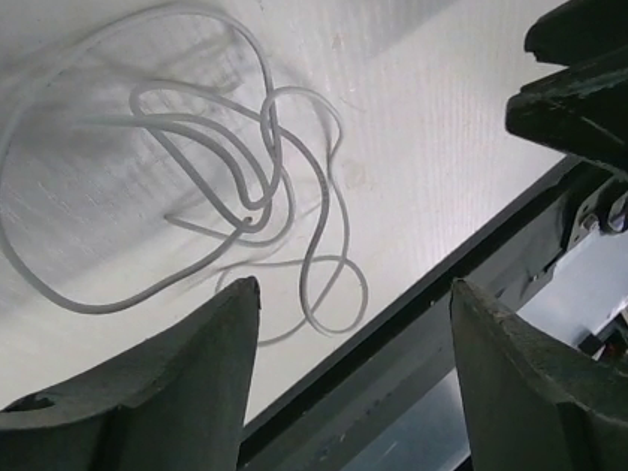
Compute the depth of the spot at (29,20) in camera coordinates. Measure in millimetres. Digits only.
113
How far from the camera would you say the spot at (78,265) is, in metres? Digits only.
0.160
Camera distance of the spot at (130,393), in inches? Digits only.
3.1
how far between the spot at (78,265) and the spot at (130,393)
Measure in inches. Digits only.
3.6
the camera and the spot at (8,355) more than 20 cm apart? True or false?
False.
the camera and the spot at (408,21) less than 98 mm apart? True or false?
False.
